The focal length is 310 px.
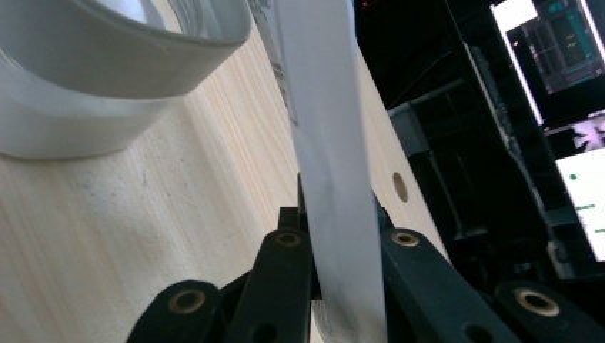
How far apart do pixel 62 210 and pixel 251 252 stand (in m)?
0.113

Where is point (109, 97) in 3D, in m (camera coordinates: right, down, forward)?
(-0.066, -0.025, 0.105)

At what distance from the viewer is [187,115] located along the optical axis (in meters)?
0.212

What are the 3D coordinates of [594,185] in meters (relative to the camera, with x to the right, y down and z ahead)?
(1.621, 0.077, 1.709)

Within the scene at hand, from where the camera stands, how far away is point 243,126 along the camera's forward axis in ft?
0.826

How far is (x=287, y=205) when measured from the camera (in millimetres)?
260

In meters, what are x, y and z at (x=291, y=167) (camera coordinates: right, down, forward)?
(-0.009, -0.003, 0.282)

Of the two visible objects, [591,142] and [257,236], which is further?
[591,142]

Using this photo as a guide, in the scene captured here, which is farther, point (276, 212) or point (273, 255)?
point (276, 212)

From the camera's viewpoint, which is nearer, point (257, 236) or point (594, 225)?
point (257, 236)

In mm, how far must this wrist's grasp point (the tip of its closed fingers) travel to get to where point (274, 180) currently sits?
150

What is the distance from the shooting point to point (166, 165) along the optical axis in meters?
0.188

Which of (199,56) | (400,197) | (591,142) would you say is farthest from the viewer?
(591,142)

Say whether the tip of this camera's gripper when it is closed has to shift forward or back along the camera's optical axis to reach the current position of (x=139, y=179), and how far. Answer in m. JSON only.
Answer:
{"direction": "forward", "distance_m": 0.060}

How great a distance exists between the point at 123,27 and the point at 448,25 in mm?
1289

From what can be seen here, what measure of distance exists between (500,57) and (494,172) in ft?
1.881

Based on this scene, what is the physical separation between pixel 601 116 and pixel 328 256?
2259 millimetres

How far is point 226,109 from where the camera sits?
24.3 cm

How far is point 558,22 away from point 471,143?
99.5 cm

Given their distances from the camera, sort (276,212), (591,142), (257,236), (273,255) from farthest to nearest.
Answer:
(591,142) → (276,212) → (257,236) → (273,255)

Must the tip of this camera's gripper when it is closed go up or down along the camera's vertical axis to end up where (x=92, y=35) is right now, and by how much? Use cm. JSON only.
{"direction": "up", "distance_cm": 4.2}

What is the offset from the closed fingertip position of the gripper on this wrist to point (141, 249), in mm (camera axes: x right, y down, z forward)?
(-93, 34, 49)

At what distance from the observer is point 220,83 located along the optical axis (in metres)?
0.247

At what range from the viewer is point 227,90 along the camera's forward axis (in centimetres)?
25.1

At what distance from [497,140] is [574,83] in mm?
902

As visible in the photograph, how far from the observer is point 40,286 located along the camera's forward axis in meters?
0.127

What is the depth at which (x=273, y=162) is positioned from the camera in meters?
0.265
